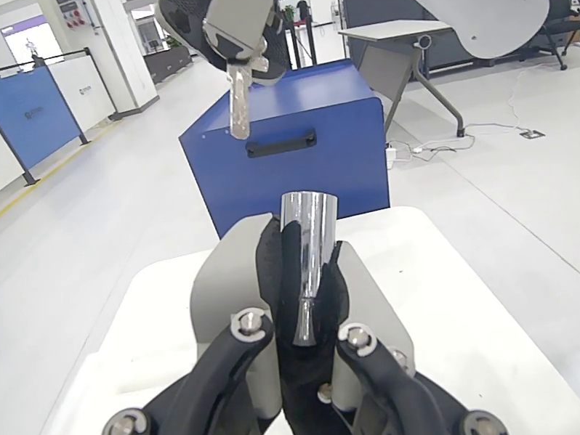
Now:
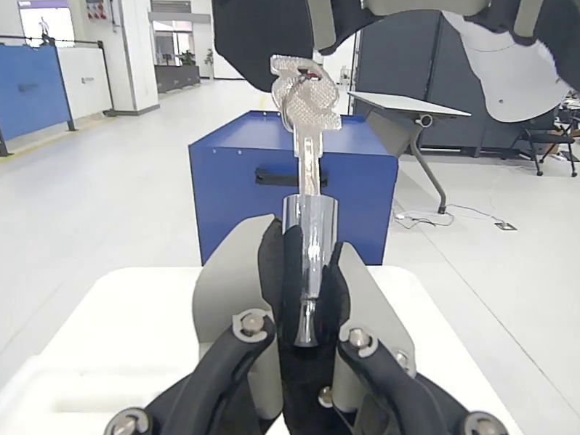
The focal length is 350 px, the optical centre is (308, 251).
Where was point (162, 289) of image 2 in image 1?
[188, 275]
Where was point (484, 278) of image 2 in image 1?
[514, 195]
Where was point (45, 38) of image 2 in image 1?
[35, 59]
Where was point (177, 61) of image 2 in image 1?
[165, 45]
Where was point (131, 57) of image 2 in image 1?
[119, 55]
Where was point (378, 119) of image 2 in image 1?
[375, 52]
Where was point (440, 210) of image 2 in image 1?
[459, 134]
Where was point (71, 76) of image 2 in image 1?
[69, 90]
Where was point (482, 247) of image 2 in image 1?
[508, 162]
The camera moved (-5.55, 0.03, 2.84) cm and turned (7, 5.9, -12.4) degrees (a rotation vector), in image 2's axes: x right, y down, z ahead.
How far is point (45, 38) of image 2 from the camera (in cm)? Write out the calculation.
Match in image 1: (35, 59)
Lens distortion: too large to triangulate
Estimated depth: about 412.4 cm
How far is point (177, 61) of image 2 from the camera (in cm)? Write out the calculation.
Match in image 1: (165, 45)
Lens distortion: too large to triangulate
Estimated depth: about 682.1 cm
